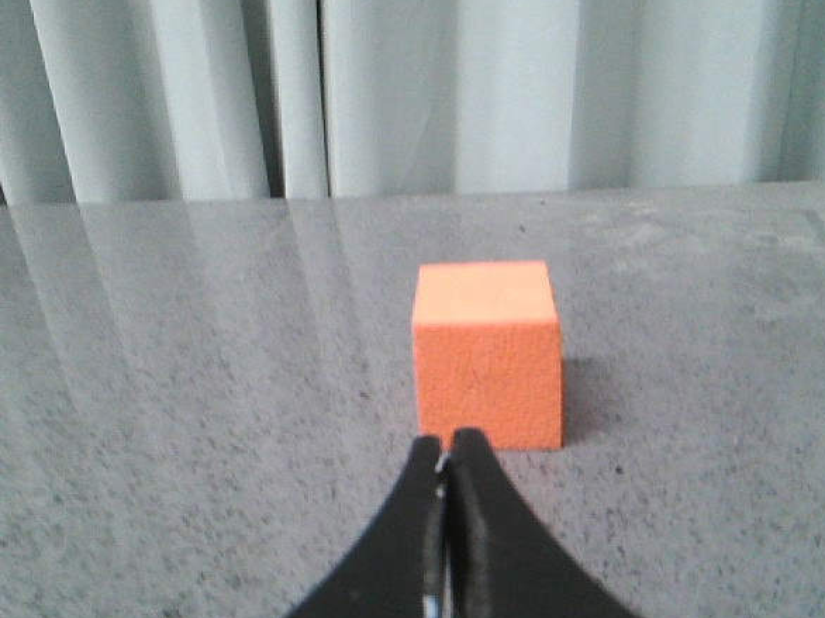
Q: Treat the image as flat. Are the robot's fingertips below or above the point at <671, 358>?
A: below
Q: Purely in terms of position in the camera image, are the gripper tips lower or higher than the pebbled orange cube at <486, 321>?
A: lower
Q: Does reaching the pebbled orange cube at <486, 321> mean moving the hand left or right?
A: right
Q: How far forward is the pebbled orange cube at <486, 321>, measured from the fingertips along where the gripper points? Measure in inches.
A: 5.9
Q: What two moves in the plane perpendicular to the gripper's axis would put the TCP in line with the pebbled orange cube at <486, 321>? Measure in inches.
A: right: 0.5, down: 1.3
